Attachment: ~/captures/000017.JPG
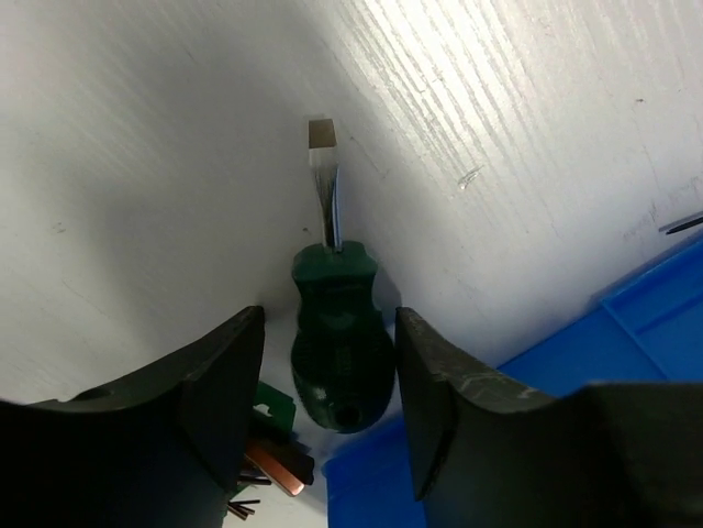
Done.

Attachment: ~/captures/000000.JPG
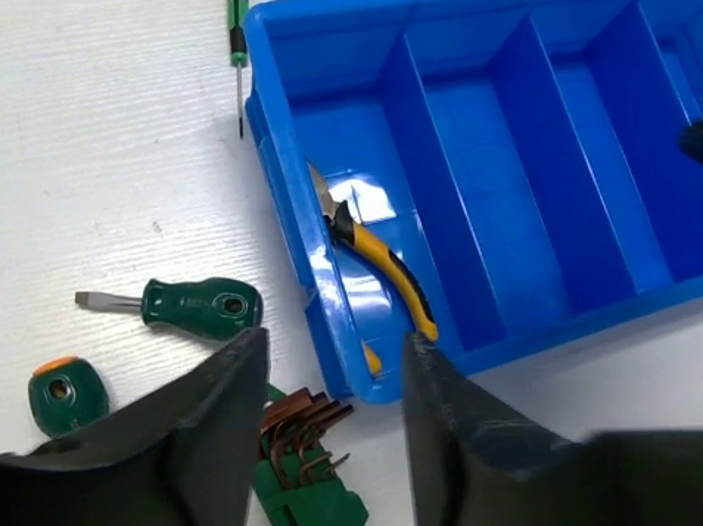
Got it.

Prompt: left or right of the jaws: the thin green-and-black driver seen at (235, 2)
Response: left

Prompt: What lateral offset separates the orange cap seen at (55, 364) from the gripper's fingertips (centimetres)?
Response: left: 13.7

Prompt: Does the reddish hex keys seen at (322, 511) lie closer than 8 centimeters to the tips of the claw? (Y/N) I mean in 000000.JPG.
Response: N.

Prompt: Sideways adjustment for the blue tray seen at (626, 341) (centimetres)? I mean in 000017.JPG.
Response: right: 10.2

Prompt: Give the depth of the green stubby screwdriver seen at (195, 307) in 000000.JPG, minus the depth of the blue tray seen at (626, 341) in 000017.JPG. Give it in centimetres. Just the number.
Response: 14.8

